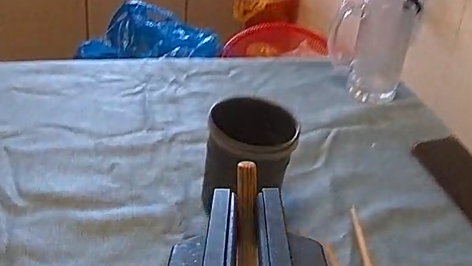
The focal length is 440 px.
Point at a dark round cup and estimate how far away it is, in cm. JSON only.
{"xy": [260, 129], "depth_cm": 42.6}
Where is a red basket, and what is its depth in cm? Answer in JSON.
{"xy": [276, 39], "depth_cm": 116.8}
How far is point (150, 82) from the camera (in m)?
0.640
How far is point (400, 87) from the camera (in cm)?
72.2
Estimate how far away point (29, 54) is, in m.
1.522
